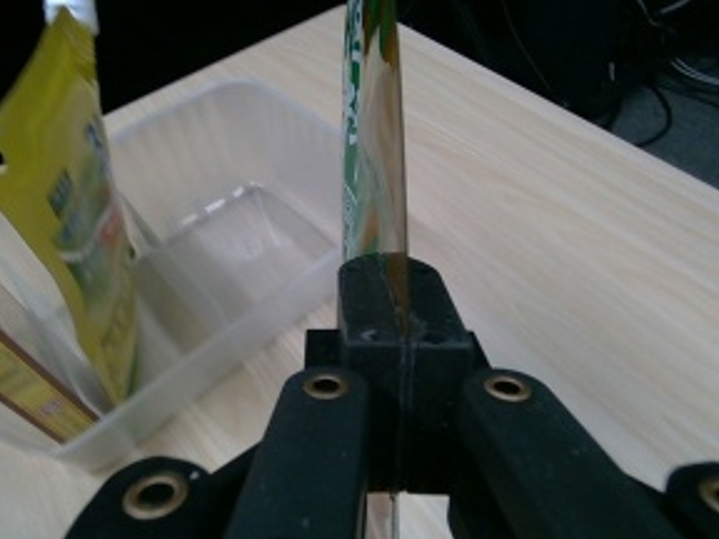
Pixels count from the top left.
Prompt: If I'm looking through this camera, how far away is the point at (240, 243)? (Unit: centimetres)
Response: roughly 39.0 centimetres

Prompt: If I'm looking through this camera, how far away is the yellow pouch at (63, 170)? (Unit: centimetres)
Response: roughly 19.1 centimetres

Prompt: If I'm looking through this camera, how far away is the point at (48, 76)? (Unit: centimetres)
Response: roughly 18.5 centimetres

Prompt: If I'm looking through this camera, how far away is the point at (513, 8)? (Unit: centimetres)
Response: roughly 133.3 centimetres

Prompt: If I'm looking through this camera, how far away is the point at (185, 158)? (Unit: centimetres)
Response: roughly 37.3 centimetres

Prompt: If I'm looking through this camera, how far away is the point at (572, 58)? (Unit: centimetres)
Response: roughly 131.5 centimetres

